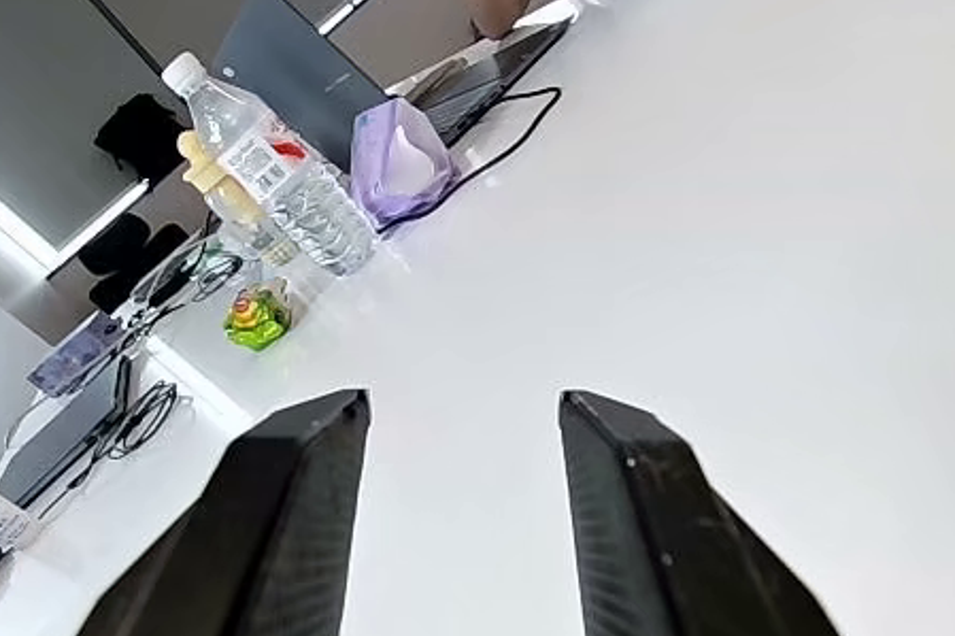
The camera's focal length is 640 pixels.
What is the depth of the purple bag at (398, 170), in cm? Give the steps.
Real size: about 11.2 cm
Edges: (368, 110), (418, 209)
Apparent size = sqrt((418 - 368)^2 + (209 - 110)^2) = 111 px
Depth = focal length * real size / apparent size = 640 * 11.2 / 111 = 64.6 cm
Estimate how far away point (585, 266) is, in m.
0.37
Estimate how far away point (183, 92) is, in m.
0.54
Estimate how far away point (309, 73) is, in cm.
73.0
